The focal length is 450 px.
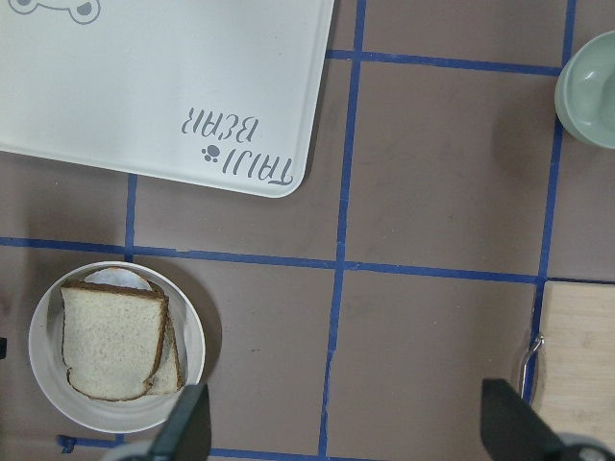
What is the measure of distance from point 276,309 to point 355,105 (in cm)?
25.3

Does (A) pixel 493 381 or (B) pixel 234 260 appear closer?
(A) pixel 493 381

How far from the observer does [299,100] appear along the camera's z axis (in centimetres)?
50.3

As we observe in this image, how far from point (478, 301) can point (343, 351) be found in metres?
0.168

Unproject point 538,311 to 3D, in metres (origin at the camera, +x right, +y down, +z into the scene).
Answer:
(0.269, 0.096, 0.525)

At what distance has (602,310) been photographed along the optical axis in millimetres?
512

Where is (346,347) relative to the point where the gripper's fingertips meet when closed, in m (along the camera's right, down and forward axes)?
(0.032, 0.081, 0.369)

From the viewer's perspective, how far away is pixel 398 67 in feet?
1.650

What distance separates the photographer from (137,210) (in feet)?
1.697

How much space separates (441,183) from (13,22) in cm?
51.6

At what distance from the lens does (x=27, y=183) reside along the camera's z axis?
51.5 cm

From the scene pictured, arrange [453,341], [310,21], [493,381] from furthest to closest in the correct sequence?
1. [453,341]
2. [310,21]
3. [493,381]

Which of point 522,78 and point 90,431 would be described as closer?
point 522,78

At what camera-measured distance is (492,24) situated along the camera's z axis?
49.9cm

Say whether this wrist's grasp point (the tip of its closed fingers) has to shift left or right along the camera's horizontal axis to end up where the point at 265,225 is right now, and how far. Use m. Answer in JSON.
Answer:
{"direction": "left", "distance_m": 0.063}

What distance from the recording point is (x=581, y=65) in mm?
479

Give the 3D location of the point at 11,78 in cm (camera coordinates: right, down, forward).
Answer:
(-33.8, -17.2, 50.2)

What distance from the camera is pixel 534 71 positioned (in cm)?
50.3

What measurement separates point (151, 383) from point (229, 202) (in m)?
0.226

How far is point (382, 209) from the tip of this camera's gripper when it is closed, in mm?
372

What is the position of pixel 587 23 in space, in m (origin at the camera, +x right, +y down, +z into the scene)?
(0.313, -0.233, 0.498)

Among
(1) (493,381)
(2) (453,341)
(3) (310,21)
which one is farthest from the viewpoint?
(2) (453,341)

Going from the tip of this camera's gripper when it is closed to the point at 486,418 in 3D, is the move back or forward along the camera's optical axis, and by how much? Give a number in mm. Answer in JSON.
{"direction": "back", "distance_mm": 20}

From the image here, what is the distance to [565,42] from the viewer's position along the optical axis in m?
0.500

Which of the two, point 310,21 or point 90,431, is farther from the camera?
point 90,431

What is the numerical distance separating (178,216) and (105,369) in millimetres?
189

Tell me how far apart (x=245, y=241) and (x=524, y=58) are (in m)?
0.378
